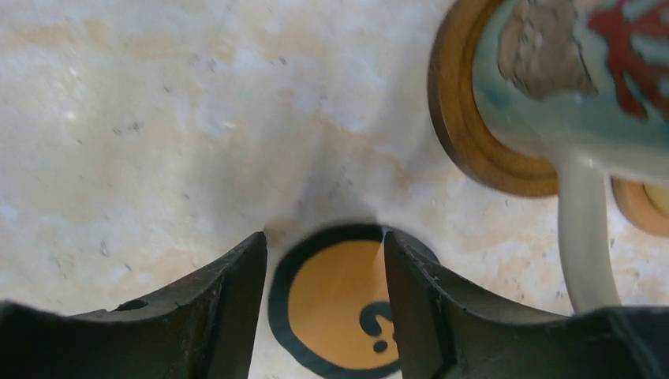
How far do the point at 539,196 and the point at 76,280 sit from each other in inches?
8.25

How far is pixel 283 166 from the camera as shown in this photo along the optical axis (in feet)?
0.485

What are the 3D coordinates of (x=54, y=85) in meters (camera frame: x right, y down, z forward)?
(-0.106, -0.040, 0.127)

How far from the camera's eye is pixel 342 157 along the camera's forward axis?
152 millimetres

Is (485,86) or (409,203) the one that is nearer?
(485,86)

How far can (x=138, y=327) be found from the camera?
0.050m

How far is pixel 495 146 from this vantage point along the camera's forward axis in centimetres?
15.3

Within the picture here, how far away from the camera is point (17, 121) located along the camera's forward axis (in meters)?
0.127

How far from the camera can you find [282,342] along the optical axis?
16.2 cm

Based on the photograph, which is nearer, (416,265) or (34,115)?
(416,265)

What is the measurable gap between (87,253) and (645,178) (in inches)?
7.81

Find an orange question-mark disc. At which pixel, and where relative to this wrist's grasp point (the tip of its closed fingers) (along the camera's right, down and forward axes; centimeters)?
[334,308], offset (0.4, 3.5, 1.3)

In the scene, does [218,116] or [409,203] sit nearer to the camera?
[218,116]

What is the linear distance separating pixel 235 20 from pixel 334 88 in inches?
1.86

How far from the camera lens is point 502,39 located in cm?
12.4

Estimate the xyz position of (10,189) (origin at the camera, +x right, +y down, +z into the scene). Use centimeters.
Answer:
(-12.6, -0.1, 13.1)

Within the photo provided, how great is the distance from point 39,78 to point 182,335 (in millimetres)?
124

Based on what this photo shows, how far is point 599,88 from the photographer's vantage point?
86 mm
